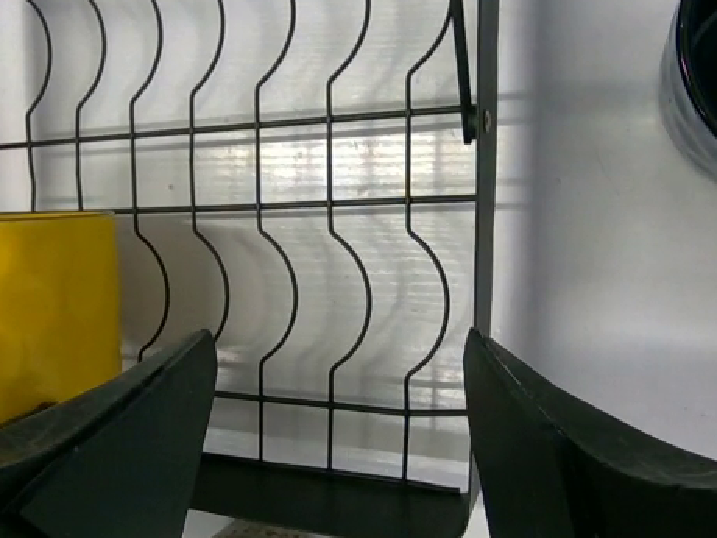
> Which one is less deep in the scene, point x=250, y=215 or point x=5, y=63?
point x=250, y=215
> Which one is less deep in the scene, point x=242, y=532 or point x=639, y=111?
point x=639, y=111
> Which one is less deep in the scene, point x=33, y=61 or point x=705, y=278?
point x=705, y=278
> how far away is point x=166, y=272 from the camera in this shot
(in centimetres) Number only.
33.3
